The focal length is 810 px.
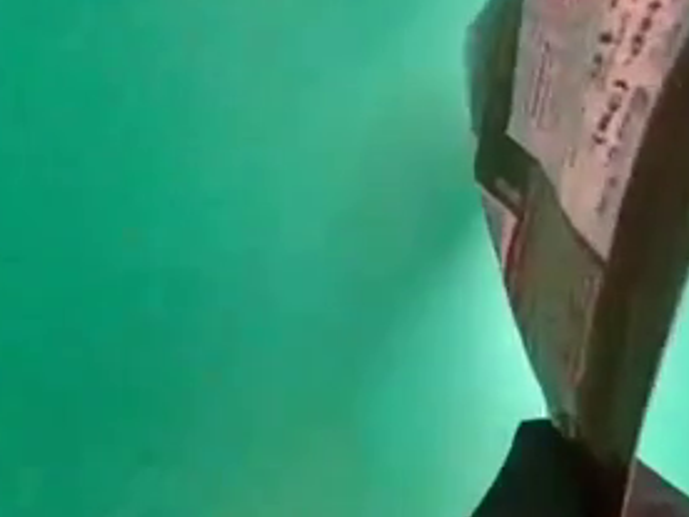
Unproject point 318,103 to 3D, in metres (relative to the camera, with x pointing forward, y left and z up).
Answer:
(0.262, 0.007, 0.048)

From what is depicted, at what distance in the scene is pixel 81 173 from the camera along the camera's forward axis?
0.268m

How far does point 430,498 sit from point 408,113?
123 millimetres

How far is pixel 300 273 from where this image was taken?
0.262 metres

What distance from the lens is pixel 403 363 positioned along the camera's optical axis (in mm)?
259

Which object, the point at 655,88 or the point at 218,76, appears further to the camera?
the point at 218,76

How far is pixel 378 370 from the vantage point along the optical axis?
10.22 inches

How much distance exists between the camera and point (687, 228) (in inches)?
2.82

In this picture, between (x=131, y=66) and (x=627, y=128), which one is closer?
(x=627, y=128)

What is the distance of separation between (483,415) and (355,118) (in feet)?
0.335

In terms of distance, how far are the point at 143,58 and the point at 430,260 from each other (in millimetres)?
107

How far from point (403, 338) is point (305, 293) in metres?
0.034

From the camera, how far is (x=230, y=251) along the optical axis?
0.264 m

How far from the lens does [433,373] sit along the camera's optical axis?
0.846 feet

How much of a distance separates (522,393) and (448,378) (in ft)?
0.081

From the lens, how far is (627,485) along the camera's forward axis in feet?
0.247

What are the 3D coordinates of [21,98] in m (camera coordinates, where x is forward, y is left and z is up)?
(0.269, 0.095, 0.047)

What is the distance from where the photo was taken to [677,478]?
24.9 centimetres

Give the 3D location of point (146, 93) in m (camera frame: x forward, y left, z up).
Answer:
(0.266, 0.058, 0.050)

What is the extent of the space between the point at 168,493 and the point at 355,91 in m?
0.139
